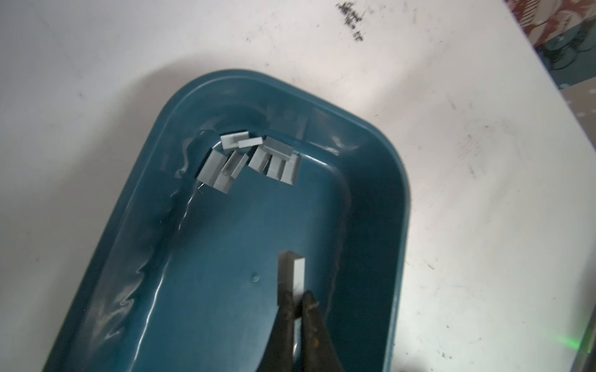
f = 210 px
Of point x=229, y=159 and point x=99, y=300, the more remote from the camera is point x=229, y=159.
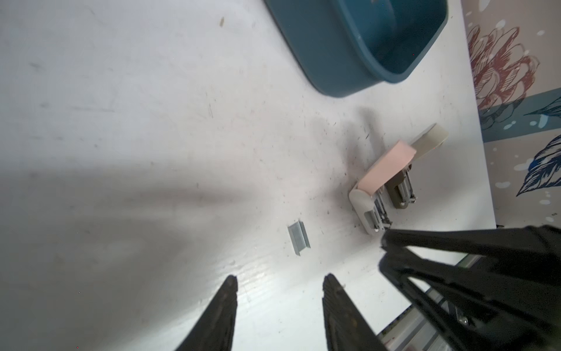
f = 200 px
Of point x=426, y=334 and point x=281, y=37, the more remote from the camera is point x=426, y=334.
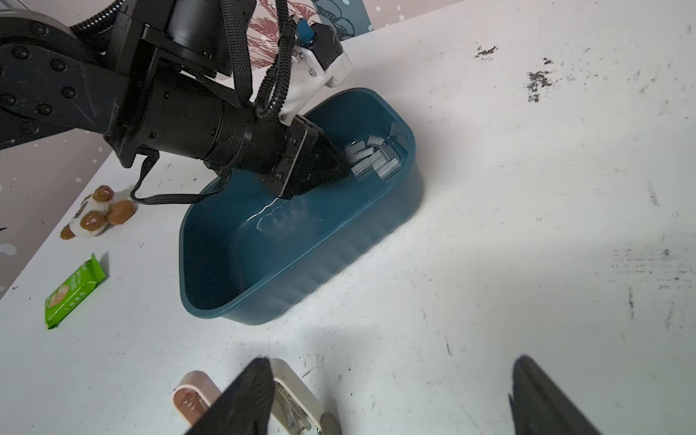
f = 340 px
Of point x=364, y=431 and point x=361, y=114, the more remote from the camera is point x=361, y=114.
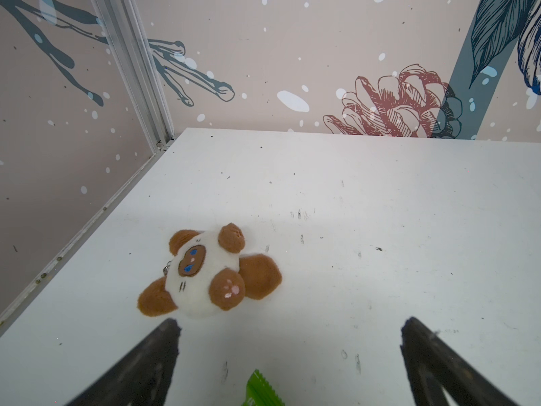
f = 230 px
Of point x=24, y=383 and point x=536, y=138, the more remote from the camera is point x=536, y=138.
